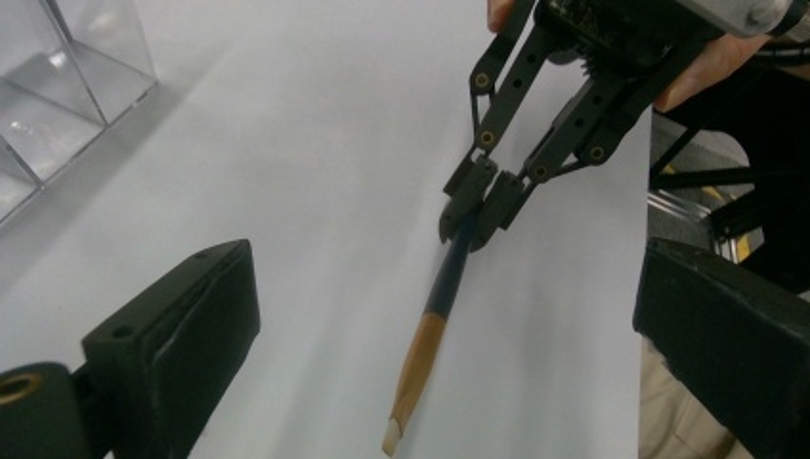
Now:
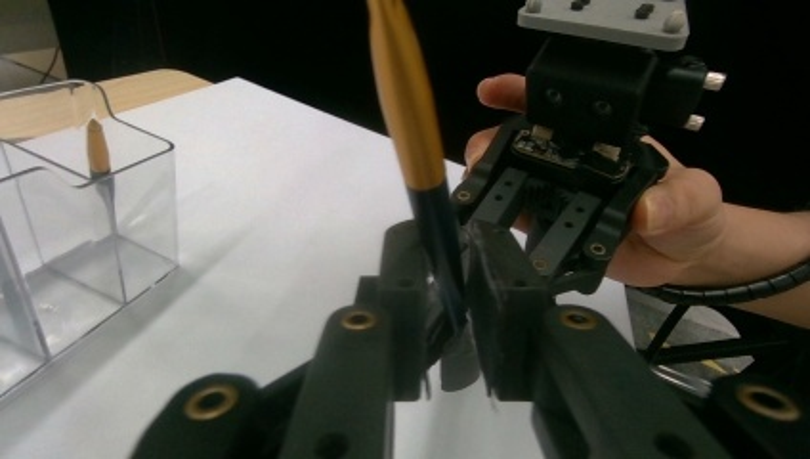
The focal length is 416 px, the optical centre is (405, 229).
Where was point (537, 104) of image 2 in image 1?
out of view
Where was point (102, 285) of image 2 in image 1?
[74, 104]
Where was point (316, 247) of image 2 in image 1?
[312, 61]
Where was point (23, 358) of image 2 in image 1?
[15, 182]
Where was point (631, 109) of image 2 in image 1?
moved
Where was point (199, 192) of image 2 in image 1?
out of view
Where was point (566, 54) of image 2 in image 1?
moved
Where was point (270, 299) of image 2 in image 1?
[265, 121]
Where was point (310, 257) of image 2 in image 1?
[306, 73]
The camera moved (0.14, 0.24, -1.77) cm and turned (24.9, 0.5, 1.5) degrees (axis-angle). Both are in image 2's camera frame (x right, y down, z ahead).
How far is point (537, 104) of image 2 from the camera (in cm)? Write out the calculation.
In image 1: out of view, so can't triangulate
Depth ≈ 15.9 cm
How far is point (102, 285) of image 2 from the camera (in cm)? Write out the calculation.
In image 1: (74, 104)
Lens distortion: small
Without the rotation = (74, 104) rotated by (-24.9, -0.5, -1.5) degrees = (77, 297)
Disparity in x = 77 - 102 = -25 px
Pixels from centre = 77 - 405 = -328 px
Depth = (focal length × move right - pixels from centre × move ahead) / disparity = (416 × 0.14 - (-328) × (-1.77)) / (-25) = (58.24 - 580.56) / (-25) = -522.32 / (-25) = 20.9 cm
